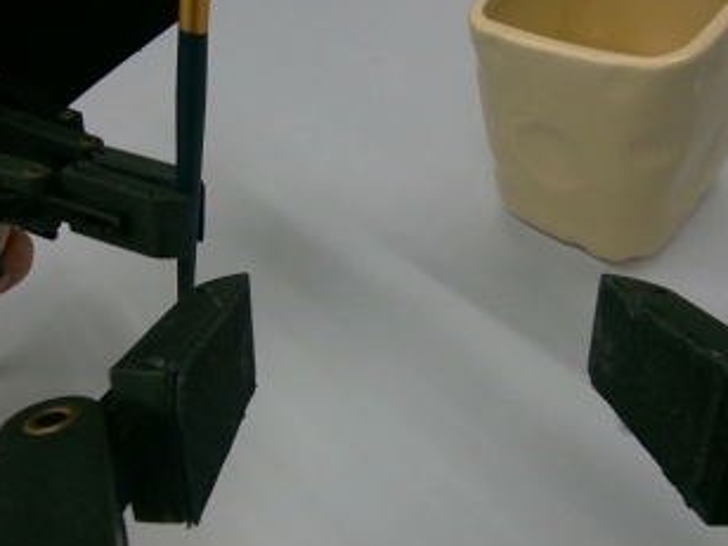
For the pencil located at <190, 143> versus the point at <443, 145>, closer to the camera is the pencil located at <190, 143>.
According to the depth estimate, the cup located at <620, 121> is 0.159 m from the camera.
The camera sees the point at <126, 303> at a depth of 0.319 m.
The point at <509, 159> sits 0.216 m from the camera.
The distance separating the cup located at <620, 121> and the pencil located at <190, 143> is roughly 0.132 m.
